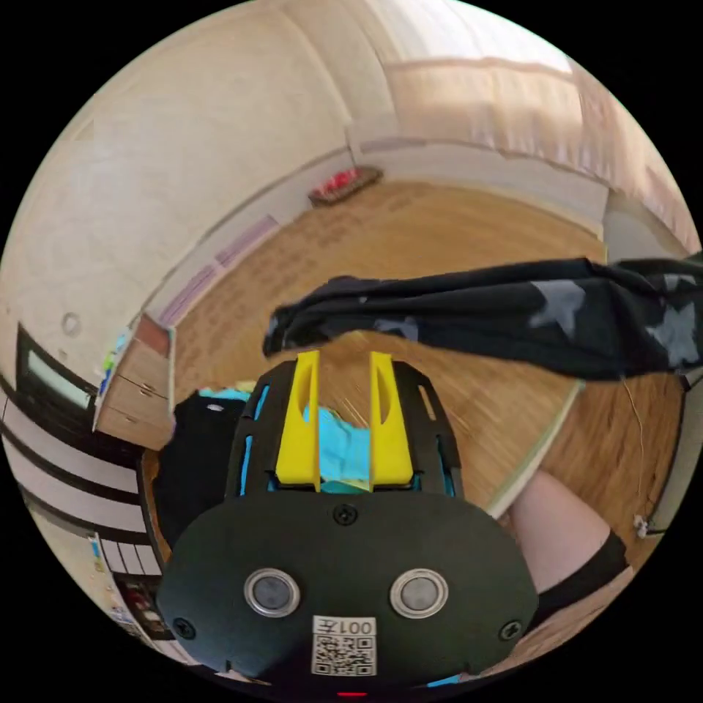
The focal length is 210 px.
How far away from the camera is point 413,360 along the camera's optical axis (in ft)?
1.575

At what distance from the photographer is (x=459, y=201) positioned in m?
0.770

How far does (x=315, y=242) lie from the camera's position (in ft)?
3.297

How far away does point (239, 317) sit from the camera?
0.893m

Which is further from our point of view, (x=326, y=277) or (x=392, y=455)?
(x=326, y=277)

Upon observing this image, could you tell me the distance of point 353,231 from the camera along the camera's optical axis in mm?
926

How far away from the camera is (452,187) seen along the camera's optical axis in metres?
0.862

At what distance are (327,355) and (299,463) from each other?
52.0 cm

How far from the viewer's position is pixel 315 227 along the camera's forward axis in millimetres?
1127

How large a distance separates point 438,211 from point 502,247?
39.7cm

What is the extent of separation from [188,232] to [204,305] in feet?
1.848

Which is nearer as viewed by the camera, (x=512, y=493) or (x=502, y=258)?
(x=512, y=493)

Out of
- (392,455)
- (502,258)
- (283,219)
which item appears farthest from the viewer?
(283,219)

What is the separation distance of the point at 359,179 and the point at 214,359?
154.7 centimetres

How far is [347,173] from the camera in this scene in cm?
124.6

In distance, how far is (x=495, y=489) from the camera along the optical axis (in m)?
0.282

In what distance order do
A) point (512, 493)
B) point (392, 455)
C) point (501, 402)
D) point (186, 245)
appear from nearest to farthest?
point (392, 455) < point (512, 493) < point (501, 402) < point (186, 245)

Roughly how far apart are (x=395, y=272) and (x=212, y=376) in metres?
0.832

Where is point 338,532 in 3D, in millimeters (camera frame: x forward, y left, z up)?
(42, 4, -46)

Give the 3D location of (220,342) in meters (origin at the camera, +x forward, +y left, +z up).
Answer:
(0.855, 0.628, 0.062)

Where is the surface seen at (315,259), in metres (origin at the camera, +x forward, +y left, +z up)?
(0.898, 0.180, 0.450)

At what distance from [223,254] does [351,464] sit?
163.6cm

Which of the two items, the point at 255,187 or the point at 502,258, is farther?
the point at 255,187
